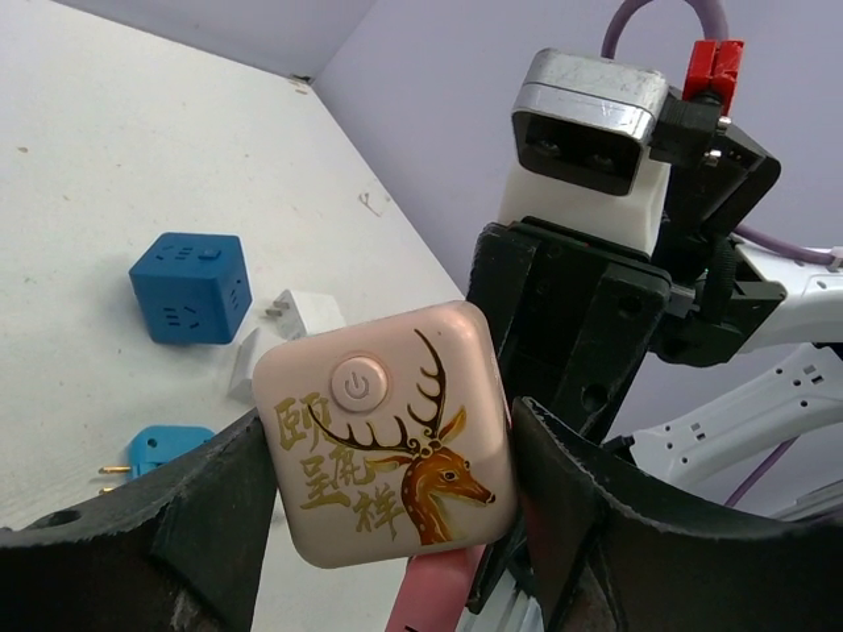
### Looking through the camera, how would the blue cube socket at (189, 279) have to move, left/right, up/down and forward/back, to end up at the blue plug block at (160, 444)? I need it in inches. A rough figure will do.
0 to the left, 4 down and 1 back

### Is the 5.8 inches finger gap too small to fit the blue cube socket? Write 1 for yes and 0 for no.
0

